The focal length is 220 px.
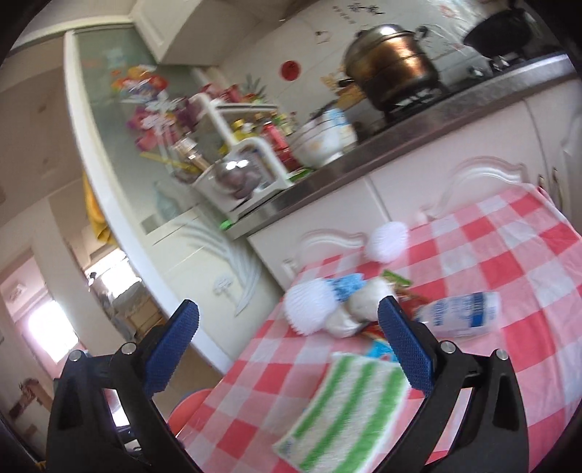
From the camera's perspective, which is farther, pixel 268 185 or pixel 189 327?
pixel 268 185

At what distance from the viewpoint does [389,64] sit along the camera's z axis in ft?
1.255

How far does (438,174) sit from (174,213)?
2.286 ft

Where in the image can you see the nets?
(312, 305)

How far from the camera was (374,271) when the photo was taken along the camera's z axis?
38.1 centimetres

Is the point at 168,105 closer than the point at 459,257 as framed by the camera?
No

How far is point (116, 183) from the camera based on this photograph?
1.616 feet

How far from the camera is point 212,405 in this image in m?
0.280

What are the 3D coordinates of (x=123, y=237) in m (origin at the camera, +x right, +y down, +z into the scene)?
(-0.416, 0.001, 0.452)

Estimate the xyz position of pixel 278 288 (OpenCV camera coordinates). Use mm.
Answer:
(-35, 191, 815)

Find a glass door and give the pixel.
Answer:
(145,145)

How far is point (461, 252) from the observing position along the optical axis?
10.12 inches

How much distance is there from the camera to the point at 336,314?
26.3 cm

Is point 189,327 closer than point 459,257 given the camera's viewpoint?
Yes

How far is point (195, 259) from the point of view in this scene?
0.627 m

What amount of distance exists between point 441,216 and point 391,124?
0.677ft

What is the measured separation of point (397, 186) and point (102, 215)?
0.737 metres

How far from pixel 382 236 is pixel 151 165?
0.680m

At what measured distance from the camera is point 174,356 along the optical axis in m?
0.076

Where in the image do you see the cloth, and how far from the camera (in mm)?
(349, 408), 140 mm
